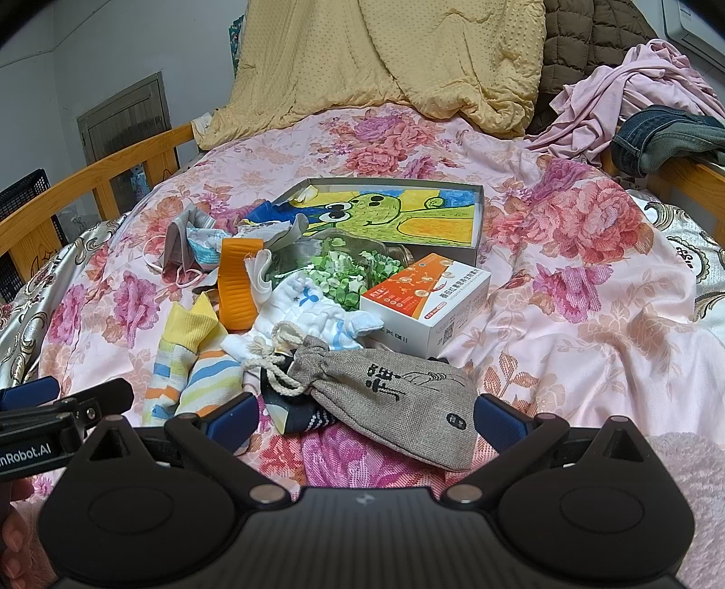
**Length of the straight line joining the striped socks near (190, 376) and the dark sock near (295, 415) (centimeters)? Digits only.**
10.1

**Length of the straight line joining the orange-and-white carton near (431, 299) and the spot at (445, 400) (centimeters)? Digits only.**
11.0

**Length of the straight line joining the grey drawstring pouch near (399, 399) and the spot at (205, 242) (centimeters)? Digits only.**
32.3

**Length of the straight line joining the spot at (601, 207) and the spot at (253, 411) (centimeters)? Digits only.**
45.3

**Length of the straight line joining the spot at (218, 103) and the spot at (279, 296) (centimeters)? Digits only.**
156.9

**Estimate the distance between the camera and the striped socks near (190, 376). (in centimeters) Digits only.**
25.2

